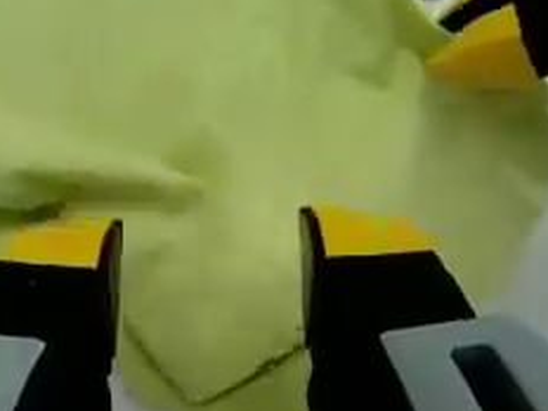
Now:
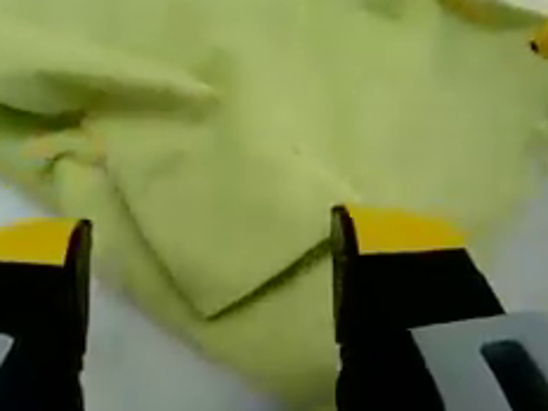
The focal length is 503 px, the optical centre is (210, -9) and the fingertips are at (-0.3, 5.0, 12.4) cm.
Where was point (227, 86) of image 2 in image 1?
[210, 175]
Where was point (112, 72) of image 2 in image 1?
[88, 166]
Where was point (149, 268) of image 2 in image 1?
[138, 357]
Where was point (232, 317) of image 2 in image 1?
[220, 403]
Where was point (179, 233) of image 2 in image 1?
[165, 323]
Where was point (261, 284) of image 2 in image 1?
[248, 373]
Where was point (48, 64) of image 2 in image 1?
[20, 157]
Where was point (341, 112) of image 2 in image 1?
[326, 193]
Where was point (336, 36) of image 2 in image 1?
[321, 108]
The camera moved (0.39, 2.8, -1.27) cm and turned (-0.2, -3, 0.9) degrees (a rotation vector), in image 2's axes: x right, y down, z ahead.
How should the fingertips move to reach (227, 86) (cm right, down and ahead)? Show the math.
Same point in image 1: (210, 175)
Lens distortion: small
Without the rotation = (210, 175) rotated by (0.2, 3, -0.9) degrees = (239, 173)
Disparity in y = 173 - 86 = 87 px
Pixels from centre = 173 - (-9) = 182 px
Depth = (focal length * move down - pixels from centre * move ahead) / disparity = (503 * 2.8 - 182 * (-1.27)) / 87 = (1408.4 - (-231.14)) / 87 = 1639.54 / 87 = 18.8 cm
Right of the camera = (x - centre x) * depth / focal length = (227 - 210) * 18.8 / 503 = 0.6 cm
Down from the camera = (y - centre y) * depth / focal length = (86 - (-9)) * 18.8 / 503 = 3.6 cm
Offset = (right, down, depth) - fingertips = (0.6, 3.6, 18.8) - (-0.3, 5.0, 12.4) = (0.9, -1.4, 6.4) cm
Would the fingertips close on that exact spot? no
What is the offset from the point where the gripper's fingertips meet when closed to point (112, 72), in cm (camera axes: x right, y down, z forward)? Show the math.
Same point in image 1: (88, 166)
Lens distortion: too large to triangulate
Estimated depth ~ 16.8 cm
Right of the camera ~ -3.4 cm
Down from the camera ~ 2.8 cm
Offset = (right, down, depth) - fingertips = (-3.4, 2.8, 16.8) - (-0.3, 5.0, 12.4) = (-3.1, -2.2, 4.4) cm
Would the fingertips close on that exact spot? no
